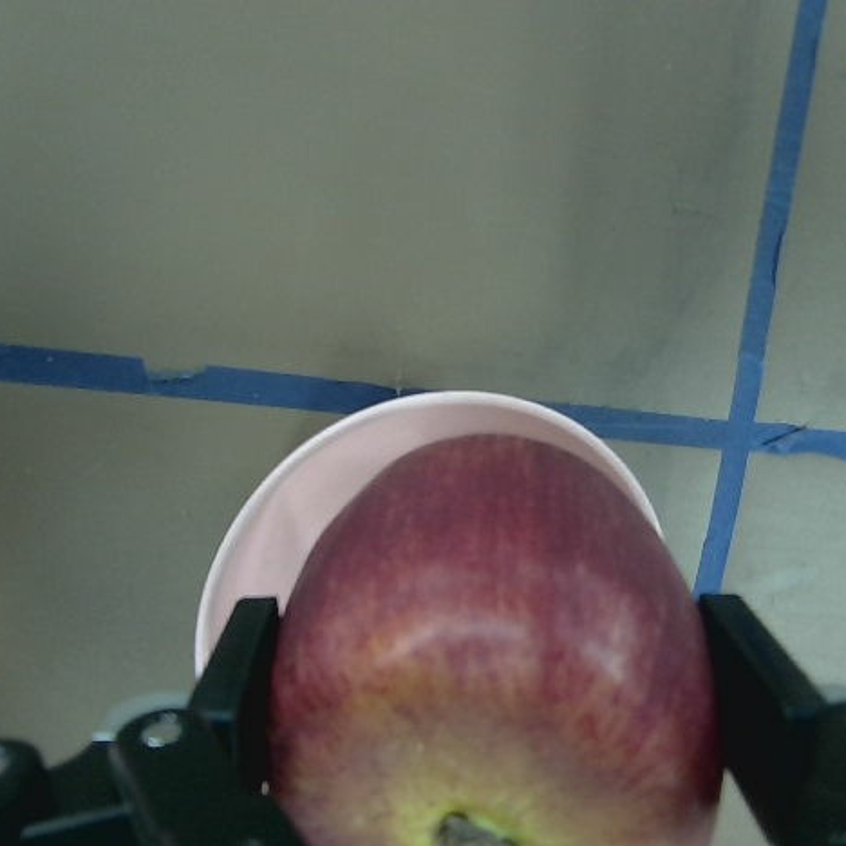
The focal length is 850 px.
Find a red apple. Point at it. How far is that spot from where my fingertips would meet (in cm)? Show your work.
Where the fingertips would meet: pixel (486, 635), depth ≈ 15.9 cm
Red apple: pixel (492, 678), depth ≈ 11.4 cm
Ahead = object depth − fingertip depth = 11.4 − 15.9 = -4.5 cm
Right of the fingertips ≈ -0.2 cm
Down from the fingertips ≈ -0.5 cm
Total distance = √(ahead² + right² + down²) = √((-4.5)² + (-0.2)² + (-0.5)²) = 4.5 cm
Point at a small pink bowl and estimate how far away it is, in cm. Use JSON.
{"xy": [268, 543], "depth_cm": 19.1}
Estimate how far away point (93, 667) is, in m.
0.244
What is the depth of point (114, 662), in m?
0.245
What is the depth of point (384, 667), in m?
0.117
